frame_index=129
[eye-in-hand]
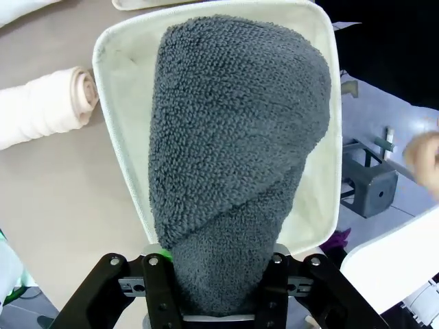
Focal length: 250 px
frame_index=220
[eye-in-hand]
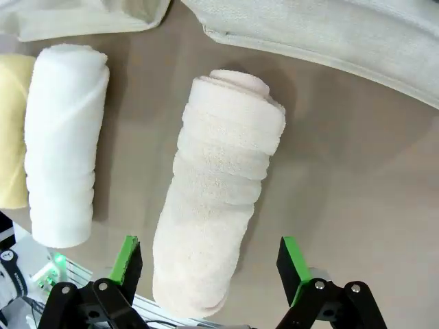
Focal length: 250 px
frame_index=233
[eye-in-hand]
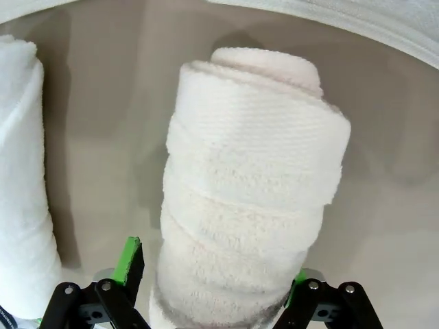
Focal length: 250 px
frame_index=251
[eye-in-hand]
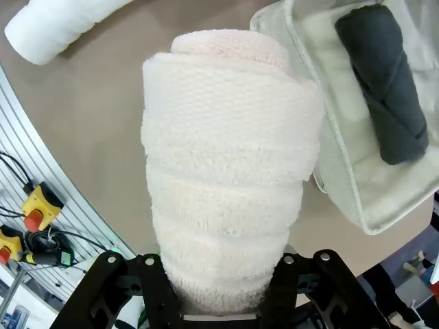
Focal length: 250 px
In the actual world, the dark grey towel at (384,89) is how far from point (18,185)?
I get 73.2 centimeters.
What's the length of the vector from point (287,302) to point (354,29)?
approx 27.2 centimeters
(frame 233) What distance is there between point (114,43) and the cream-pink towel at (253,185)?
Roughly 11.4 centimeters in a straight line.
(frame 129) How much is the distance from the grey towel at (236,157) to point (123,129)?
It comes to 16.1 centimeters.
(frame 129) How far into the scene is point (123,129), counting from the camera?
21.0 centimeters or so.
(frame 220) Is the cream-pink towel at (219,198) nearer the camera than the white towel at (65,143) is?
yes
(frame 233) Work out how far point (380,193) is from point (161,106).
Best guess: 14.5 centimeters.
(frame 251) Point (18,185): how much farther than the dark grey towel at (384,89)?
About 23.0 centimeters.
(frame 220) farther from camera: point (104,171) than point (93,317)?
yes
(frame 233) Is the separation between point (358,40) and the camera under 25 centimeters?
yes
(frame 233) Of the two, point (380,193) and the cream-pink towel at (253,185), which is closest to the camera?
The cream-pink towel at (253,185) sits closer.
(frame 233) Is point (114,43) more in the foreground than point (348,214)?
yes
